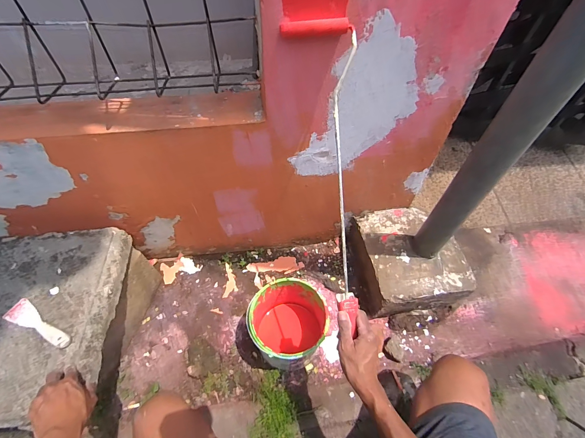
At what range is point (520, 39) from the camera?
0.91 meters

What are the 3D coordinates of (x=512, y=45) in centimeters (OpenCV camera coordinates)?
(71.8, -56.7, 92.5)

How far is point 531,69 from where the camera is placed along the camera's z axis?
419 mm

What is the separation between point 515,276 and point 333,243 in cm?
60.4

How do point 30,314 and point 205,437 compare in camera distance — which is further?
point 30,314

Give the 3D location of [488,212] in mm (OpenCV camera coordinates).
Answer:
(726, -23, 1053)

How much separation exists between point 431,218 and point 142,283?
790mm

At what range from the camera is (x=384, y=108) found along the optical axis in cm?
59.2

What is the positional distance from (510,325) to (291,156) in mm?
812

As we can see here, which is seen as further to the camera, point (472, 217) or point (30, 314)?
point (472, 217)

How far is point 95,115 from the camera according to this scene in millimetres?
580

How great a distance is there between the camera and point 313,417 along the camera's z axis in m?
0.69

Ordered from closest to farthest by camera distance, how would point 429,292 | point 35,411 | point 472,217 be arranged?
point 35,411 → point 429,292 → point 472,217

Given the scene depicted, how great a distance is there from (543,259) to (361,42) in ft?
3.23

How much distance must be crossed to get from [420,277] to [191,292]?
0.68 meters

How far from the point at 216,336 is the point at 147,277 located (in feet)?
0.86

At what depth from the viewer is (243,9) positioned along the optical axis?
1.658ft

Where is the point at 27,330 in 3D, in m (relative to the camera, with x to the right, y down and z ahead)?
(-0.530, 0.224, 0.568)

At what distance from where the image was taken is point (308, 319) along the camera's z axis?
2.744 feet

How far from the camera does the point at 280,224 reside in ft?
2.85

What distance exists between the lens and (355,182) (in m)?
0.76

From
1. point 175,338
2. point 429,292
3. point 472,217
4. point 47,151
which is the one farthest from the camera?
point 472,217

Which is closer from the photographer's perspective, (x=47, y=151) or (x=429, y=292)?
(x=47, y=151)
